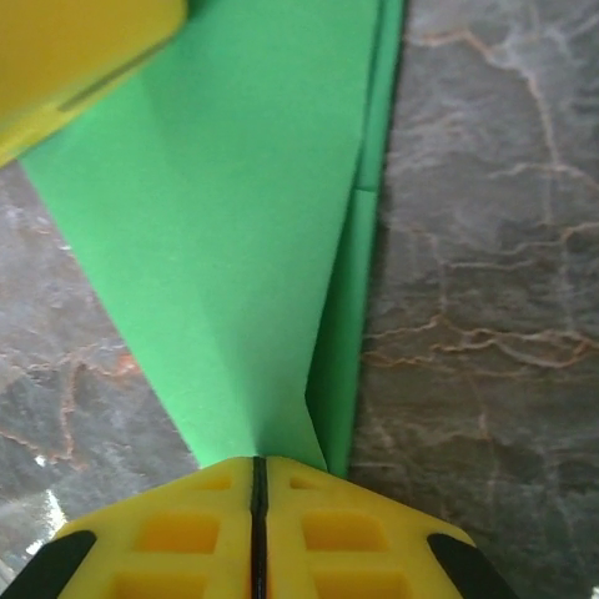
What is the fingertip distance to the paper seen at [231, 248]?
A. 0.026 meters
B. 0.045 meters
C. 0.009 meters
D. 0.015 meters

B.

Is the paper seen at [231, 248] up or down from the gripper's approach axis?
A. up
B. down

A.

